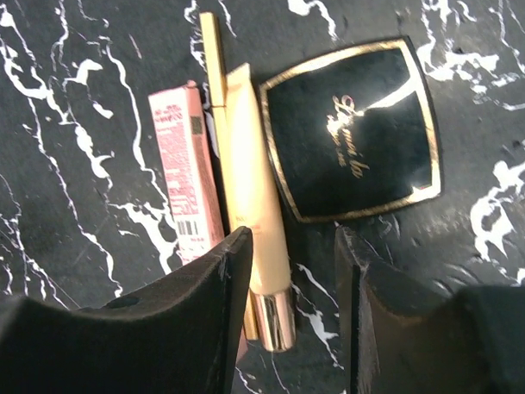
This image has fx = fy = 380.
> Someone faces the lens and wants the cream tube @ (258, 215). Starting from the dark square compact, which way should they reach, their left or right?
Right
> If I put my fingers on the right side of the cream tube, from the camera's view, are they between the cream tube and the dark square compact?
Yes
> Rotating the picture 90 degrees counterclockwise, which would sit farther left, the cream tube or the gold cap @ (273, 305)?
The cream tube
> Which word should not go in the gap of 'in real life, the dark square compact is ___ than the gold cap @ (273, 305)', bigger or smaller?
Smaller
